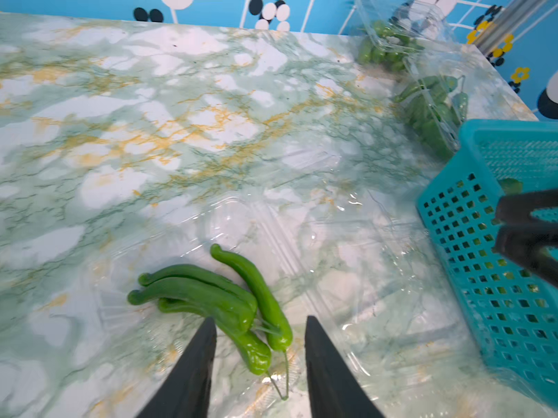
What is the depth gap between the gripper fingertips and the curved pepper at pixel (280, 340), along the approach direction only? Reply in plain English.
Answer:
Along the gripper's pointing direction, the curved pepper at pixel (280, 340) lies ahead of the fingertips by 2.3 in.
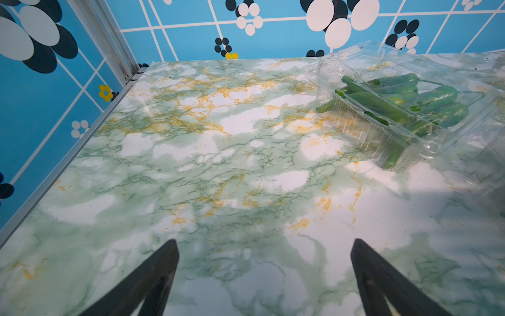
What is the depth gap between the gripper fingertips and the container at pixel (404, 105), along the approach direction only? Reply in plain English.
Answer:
Along the gripper's pointing direction, the container at pixel (404, 105) lies ahead of the fingertips by 4.9 in.
